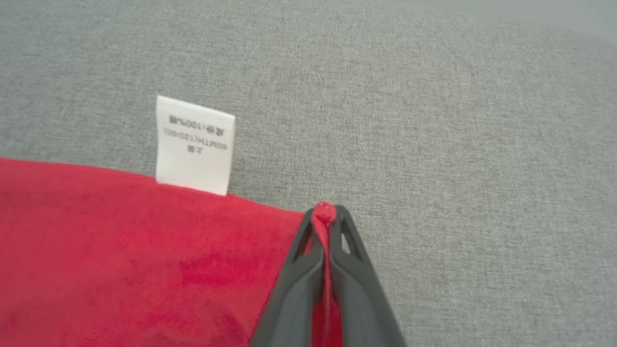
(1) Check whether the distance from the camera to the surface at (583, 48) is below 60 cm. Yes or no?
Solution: yes
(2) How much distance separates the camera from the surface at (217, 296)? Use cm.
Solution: about 12.1 cm
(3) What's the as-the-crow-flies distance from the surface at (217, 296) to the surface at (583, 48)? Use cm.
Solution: about 31.7 cm
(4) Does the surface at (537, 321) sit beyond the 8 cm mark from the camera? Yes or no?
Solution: yes
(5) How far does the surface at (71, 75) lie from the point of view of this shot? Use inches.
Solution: about 6.7 in
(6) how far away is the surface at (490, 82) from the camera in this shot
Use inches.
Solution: about 7.8 in
